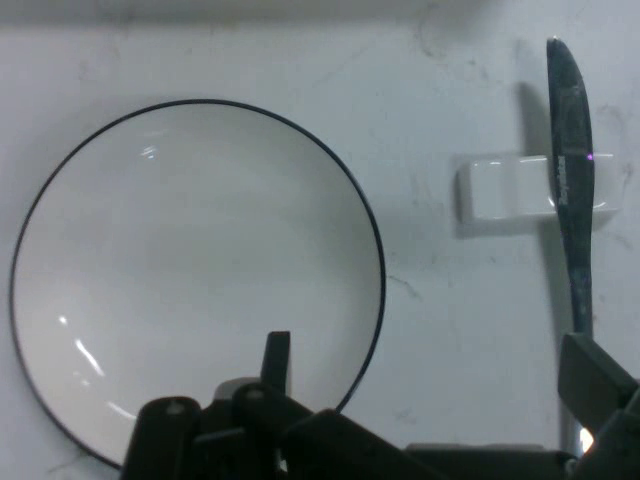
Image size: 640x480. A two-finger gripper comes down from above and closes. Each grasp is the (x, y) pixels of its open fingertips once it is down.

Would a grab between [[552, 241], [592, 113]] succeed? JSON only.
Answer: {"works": false, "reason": "finger_hits_object"}

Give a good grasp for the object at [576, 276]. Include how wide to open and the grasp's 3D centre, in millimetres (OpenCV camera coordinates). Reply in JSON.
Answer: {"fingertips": [[504, 137], [613, 235]], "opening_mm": 70, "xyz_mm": [116, -26, 297]}

